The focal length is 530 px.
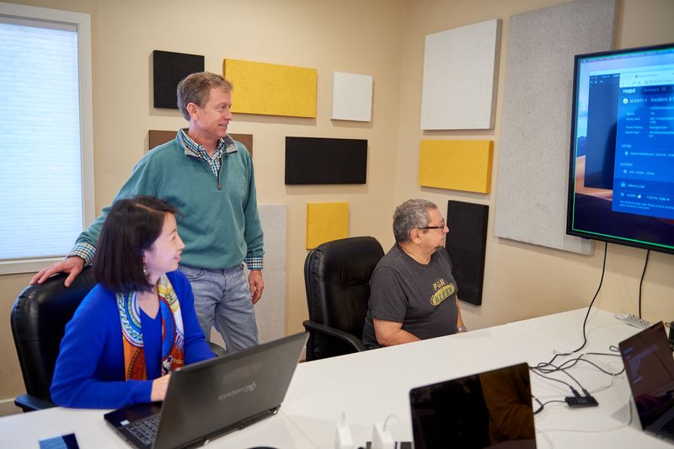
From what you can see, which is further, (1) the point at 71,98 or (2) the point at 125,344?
(1) the point at 71,98

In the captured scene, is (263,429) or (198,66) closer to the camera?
(263,429)

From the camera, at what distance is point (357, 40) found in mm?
3562

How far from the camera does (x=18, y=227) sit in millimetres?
2688

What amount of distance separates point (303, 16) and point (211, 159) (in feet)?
5.08

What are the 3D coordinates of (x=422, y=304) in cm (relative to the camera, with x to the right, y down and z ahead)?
(35, 33, 218)

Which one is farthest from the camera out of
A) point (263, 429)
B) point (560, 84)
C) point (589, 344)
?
point (560, 84)

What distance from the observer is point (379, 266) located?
2213 millimetres

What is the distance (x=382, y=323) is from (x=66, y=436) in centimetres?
120

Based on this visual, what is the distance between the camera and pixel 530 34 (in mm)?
2771

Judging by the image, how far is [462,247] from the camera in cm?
326

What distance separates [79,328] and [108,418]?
25 centimetres

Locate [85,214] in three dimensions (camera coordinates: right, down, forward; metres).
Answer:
(-1.34, -0.05, 2.82)

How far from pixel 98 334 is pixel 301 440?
62cm

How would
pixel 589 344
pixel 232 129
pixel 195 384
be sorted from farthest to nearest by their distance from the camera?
pixel 232 129 > pixel 589 344 > pixel 195 384

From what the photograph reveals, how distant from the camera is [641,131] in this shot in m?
2.20

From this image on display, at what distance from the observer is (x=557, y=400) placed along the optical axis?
1594mm

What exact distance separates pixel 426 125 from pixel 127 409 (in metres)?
2.63

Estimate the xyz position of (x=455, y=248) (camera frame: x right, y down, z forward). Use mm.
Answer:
(739, 147, 3312)

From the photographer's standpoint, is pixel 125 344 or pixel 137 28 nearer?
pixel 125 344

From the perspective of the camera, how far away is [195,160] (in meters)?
2.22

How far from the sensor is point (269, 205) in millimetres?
3338

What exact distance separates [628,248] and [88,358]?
2.23 metres
